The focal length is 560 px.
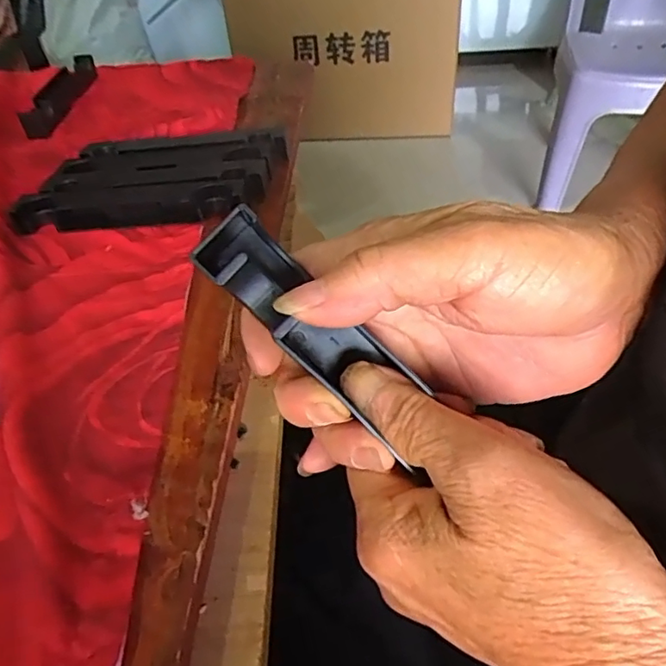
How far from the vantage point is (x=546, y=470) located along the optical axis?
0.15 meters

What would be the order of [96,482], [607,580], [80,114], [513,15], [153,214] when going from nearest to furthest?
[607,580] < [96,482] < [153,214] < [80,114] < [513,15]

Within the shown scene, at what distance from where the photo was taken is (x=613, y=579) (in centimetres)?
13.5

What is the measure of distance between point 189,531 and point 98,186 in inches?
13.19

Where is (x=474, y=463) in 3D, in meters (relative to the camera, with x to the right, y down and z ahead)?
(0.038, 0.035, 0.153)

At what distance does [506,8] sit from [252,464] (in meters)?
2.55

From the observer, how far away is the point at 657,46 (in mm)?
1211

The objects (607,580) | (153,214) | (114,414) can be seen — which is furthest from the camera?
(153,214)

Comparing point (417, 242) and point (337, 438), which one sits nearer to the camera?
point (417, 242)

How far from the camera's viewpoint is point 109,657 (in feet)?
0.77

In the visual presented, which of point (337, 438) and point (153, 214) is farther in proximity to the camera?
point (153, 214)

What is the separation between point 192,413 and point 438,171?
1.39 metres

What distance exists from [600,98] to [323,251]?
1.12m

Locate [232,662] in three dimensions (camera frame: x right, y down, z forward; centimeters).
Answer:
(-4.4, 14.5, 25.0)

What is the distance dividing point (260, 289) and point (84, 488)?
0.573ft

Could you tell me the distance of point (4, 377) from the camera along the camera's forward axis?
0.34m

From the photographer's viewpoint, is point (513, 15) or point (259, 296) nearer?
point (259, 296)

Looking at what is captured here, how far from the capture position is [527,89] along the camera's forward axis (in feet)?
6.41

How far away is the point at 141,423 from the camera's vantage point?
32.2 cm

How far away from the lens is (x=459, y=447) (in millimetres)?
159

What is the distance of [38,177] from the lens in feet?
1.84

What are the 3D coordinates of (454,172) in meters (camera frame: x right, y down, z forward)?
(0.341, -0.450, 1.582)

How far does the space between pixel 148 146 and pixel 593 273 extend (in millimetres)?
466
